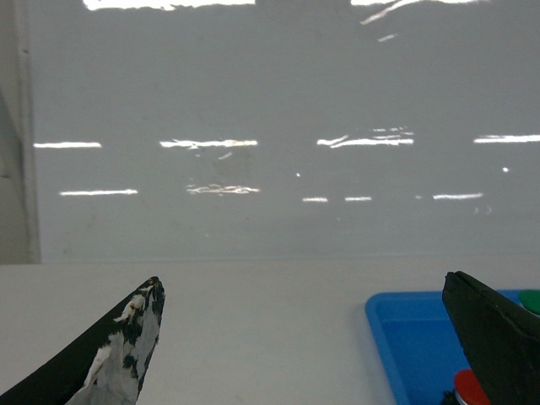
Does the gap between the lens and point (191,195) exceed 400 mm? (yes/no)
Yes.
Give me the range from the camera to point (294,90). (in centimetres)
Around 55.6 cm.
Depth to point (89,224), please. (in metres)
It's roughly 0.579 m from the lens.
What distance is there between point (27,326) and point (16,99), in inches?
Somewhere around 14.3 in.
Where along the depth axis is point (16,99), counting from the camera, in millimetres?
556 mm from the camera.
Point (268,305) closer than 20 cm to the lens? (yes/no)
No.
